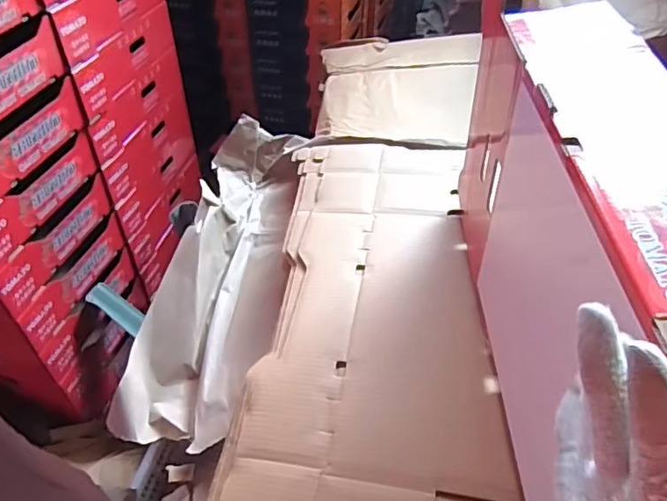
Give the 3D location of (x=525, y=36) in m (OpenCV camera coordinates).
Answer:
(0.171, -0.192, 0.482)

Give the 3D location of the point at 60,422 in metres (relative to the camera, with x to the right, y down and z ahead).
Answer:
(-0.595, 0.373, 1.117)

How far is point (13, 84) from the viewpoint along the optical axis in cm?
78.6

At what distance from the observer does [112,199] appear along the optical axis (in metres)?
1.087

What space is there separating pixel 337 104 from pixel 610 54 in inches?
31.02

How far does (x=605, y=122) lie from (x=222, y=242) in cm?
59.7

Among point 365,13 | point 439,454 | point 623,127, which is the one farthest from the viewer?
point 365,13

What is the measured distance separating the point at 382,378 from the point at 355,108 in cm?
72.3

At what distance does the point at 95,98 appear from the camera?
95.9cm

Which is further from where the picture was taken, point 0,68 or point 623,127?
point 0,68

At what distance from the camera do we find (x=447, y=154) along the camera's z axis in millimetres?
878

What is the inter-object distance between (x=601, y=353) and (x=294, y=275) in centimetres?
51.3

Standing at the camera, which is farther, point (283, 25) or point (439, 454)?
point (283, 25)

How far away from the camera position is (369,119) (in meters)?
1.118

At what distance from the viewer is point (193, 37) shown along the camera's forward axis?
1.674m

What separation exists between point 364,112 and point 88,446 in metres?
0.950

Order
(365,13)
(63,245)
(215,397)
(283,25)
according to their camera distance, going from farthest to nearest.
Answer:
(365,13) → (283,25) → (63,245) → (215,397)

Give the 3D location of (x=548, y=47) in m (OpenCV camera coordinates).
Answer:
(0.184, -0.174, 0.461)

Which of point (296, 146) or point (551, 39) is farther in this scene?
point (296, 146)

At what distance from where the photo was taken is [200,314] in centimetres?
78.1

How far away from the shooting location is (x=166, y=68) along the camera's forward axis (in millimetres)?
1209

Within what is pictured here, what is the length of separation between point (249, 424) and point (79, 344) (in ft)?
2.188

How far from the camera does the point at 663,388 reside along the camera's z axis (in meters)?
0.199
